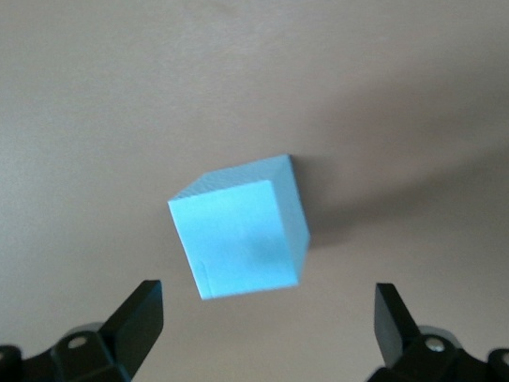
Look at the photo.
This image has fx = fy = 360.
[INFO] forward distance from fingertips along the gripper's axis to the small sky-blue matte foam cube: 0.020 meters
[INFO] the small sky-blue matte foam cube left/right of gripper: Left
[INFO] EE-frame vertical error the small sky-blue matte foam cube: 0.026 meters up
